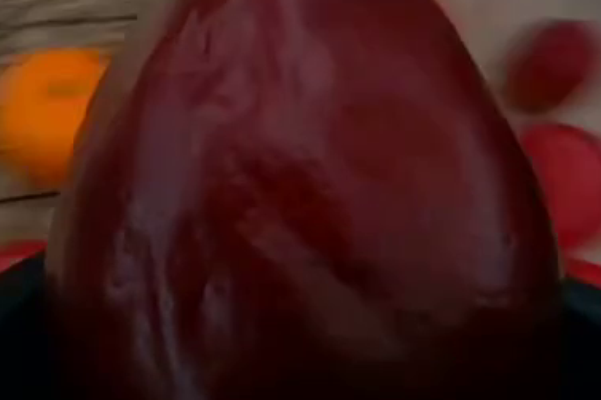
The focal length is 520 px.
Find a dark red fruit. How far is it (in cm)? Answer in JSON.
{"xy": [298, 195], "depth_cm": 6.2}
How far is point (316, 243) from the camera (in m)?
0.061
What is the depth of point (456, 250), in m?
0.062
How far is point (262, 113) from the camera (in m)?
0.064
